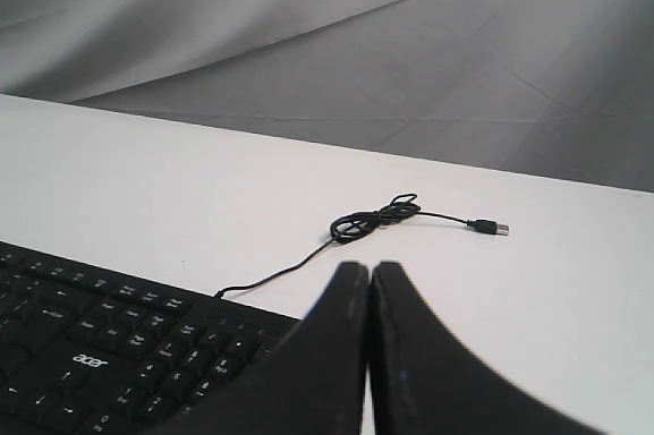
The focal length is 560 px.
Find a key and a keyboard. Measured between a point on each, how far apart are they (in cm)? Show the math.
Key: at (177, 386), depth: about 32.1 cm
Keyboard: at (109, 355), depth: about 34.1 cm
Offset in the image plane: about 4.9 cm
Depth offset = 34.1 - 32.1 = 2.0 cm
Distance = sqrt(offset in the image plane^2 + depth offset^2) = sqrt(4.9^2 + 2.0^2) = 5.3 cm
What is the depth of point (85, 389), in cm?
31.6
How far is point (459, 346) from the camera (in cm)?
8.1
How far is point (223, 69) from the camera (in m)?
1.222
